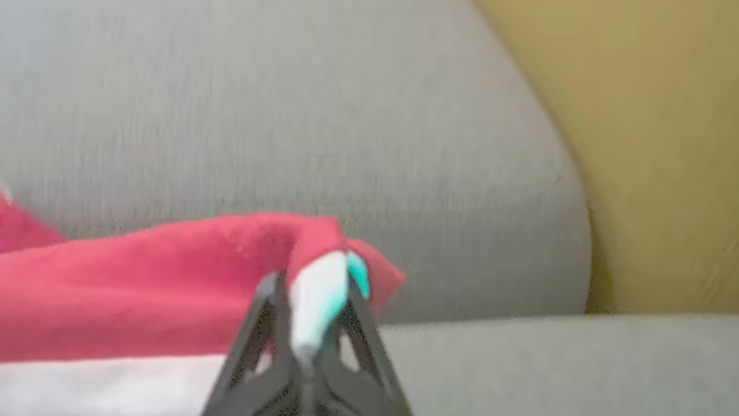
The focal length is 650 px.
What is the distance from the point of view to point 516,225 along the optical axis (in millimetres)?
398

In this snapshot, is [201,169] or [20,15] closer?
[201,169]

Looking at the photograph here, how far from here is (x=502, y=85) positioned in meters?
0.474

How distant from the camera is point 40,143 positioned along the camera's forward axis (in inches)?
14.05

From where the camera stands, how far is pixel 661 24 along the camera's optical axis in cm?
39.8

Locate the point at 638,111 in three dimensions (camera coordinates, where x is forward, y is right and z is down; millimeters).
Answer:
(418, 162, -58)

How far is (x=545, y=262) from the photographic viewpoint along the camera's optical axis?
1.349 feet

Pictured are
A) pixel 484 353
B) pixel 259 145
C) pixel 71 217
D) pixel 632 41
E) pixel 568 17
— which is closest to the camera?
pixel 484 353

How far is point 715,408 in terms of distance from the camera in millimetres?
245

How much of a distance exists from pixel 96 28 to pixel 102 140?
119mm

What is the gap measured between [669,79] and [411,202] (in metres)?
0.164

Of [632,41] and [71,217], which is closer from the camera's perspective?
[71,217]

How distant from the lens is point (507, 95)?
464mm

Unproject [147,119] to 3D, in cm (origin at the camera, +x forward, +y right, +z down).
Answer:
(37.8, -13.2, -5.3)

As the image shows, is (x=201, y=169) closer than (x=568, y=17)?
Yes

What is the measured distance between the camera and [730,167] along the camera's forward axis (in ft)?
1.193

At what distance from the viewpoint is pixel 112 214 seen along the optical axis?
1.120 feet

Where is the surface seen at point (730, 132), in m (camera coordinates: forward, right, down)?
(0.359, 0.187, -0.039)

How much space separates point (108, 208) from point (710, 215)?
333mm

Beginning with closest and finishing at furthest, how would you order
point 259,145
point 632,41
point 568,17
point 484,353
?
point 484,353 < point 259,145 < point 632,41 < point 568,17

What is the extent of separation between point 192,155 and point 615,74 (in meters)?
0.273

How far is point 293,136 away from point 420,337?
0.160 m

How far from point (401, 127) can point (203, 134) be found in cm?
12.0
